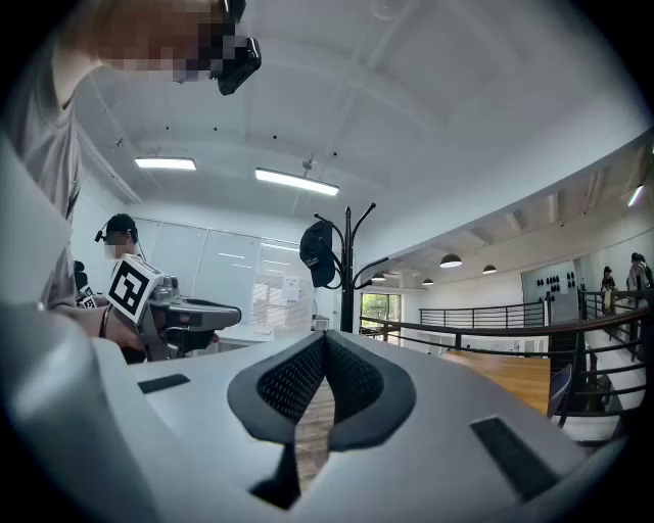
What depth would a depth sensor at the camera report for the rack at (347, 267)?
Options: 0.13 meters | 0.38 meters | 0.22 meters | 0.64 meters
0.64 meters
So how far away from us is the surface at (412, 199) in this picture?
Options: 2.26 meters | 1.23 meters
2.26 meters
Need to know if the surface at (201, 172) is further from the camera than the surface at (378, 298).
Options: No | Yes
No
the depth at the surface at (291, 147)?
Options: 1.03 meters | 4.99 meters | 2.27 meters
2.27 meters
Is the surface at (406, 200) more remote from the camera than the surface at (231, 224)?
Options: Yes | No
No
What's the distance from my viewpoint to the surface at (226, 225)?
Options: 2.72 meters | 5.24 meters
2.72 meters
